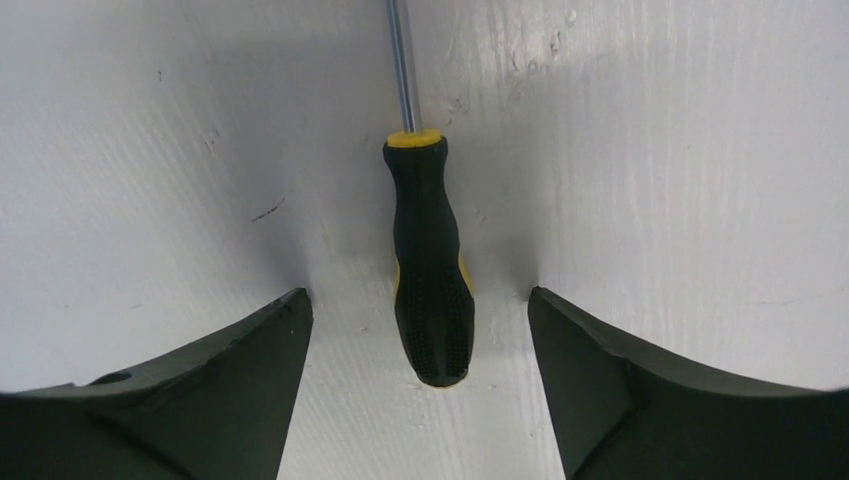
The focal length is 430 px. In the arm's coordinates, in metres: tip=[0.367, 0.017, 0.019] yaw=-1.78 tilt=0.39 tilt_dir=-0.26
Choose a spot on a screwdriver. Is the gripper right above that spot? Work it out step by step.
Screwdriver: at (435, 305)
Spot straight below the gripper: (421, 295)
Error right in the picture ~ 0.004 m
Error up in the picture ~ 0.010 m (measured in the arm's xy plane; from this camera angle, the point appears below the landing spot)
Picture right, in the arm's axes = (cos(yaw), sin(yaw)) = (cos(-1.78), sin(-1.78)) = (-0.208, -0.978)
Picture up, in the arm's axes = (-sin(yaw), cos(yaw)) = (0.978, -0.208)
Move = error right * picture right + error up * picture up = 0.004 * (-0.208, -0.978) + 0.010 * (0.978, -0.208) = (0.009, -0.006) m
Target = tip + move = (0.367, 0.017) + (0.009, -0.006) = (0.376, 0.011) m
Distance to move = sqrt(0.009**2 + (-0.006)**2) = 0.011 m
Lined up (within 0.02 m)? 0.011 < 0.02, so yes
